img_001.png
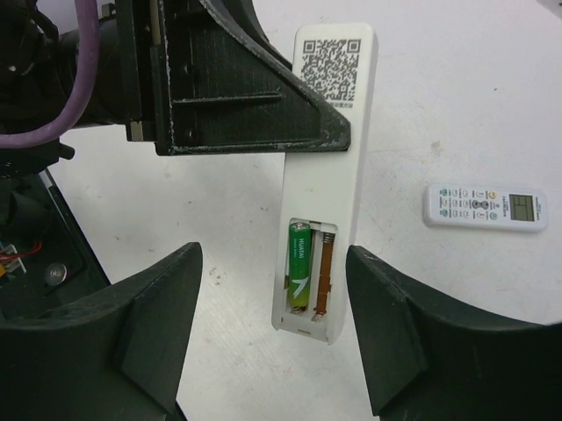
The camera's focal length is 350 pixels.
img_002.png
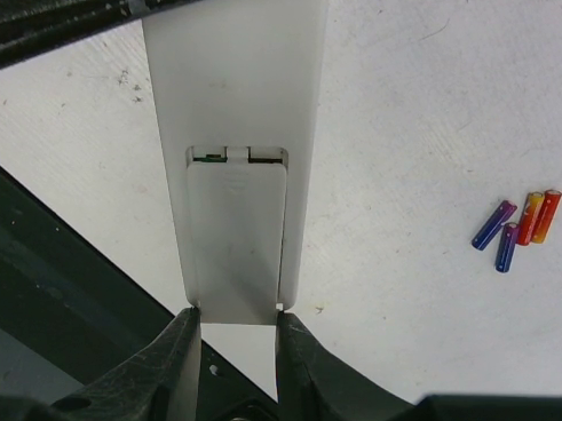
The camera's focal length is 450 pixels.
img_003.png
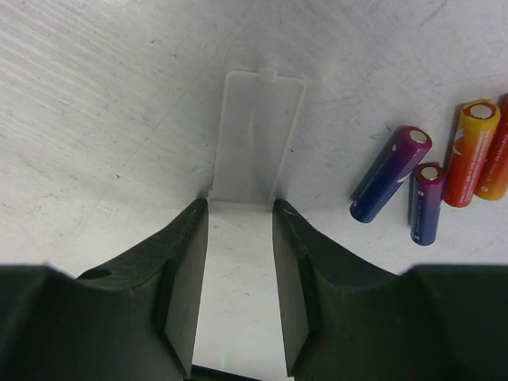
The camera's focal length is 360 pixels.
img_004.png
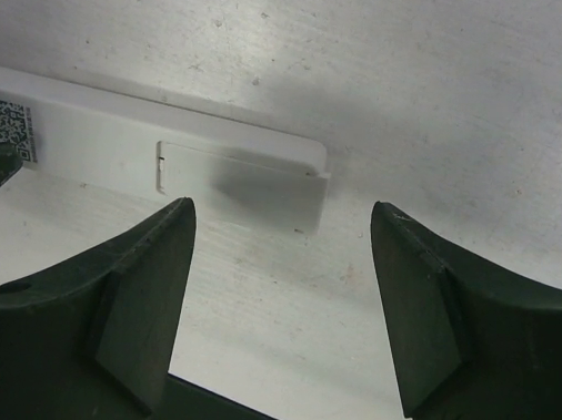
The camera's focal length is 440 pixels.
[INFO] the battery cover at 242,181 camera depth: 16.0cm.
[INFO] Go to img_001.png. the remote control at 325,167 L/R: Right.
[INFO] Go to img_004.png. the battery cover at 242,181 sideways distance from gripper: Left by 1.4cm.
